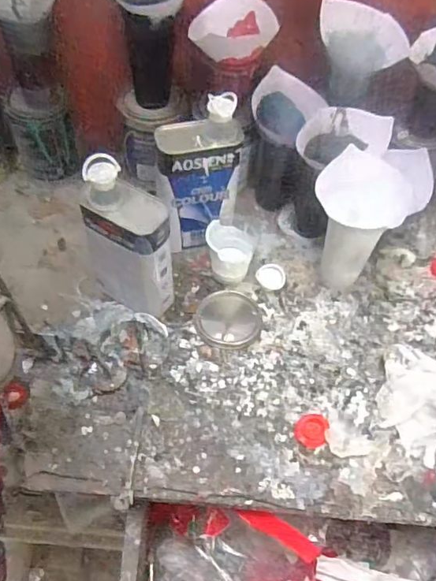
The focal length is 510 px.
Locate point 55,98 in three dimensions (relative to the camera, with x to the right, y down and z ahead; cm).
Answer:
(-25.6, -29.4, 82.0)

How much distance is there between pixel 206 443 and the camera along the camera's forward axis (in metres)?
0.634

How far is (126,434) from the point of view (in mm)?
632

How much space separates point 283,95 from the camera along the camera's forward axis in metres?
0.794

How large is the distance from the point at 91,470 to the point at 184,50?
0.587 metres

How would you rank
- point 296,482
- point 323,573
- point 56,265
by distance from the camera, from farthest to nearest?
point 56,265, point 323,573, point 296,482

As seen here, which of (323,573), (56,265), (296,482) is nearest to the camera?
(296,482)

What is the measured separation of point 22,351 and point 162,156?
323 millimetres

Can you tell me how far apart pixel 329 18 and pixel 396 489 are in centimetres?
61.7

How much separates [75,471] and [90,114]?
0.557 metres

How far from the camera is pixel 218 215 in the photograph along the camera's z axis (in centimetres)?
77.4

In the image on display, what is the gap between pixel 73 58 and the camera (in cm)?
79.7

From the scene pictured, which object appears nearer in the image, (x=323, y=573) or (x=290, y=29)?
(x=323, y=573)

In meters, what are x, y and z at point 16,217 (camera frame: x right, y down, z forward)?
(-0.345, -0.122, 0.865)

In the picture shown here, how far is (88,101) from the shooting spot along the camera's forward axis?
0.830 m

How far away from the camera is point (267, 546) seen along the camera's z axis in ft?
2.311

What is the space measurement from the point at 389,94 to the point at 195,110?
0.920 ft

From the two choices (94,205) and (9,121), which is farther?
(9,121)

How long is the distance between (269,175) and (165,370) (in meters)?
0.373

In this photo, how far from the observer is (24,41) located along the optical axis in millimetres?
766

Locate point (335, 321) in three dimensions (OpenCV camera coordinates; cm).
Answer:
(16.8, 4.8, 75.1)

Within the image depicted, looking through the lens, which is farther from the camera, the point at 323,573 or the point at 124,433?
the point at 323,573

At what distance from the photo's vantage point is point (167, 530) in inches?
30.07
